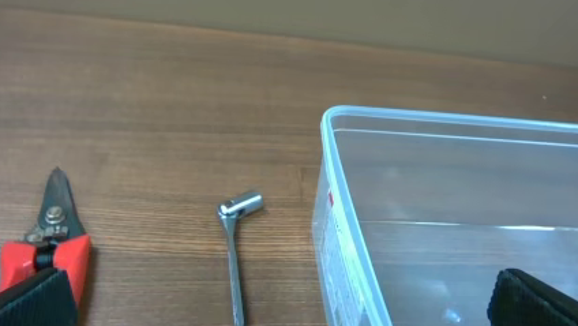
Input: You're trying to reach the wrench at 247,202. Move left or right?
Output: left
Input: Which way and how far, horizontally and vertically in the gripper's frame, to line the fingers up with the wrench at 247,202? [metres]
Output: left 0.028 / down 0.117
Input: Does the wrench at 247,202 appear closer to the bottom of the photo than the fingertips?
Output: no
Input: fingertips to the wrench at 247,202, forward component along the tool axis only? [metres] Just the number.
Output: 0.201
